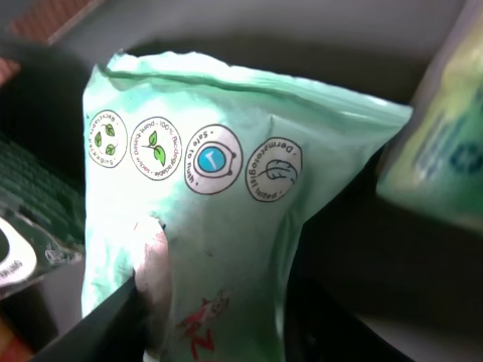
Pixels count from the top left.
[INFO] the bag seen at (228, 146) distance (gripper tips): 5.0 centimeters
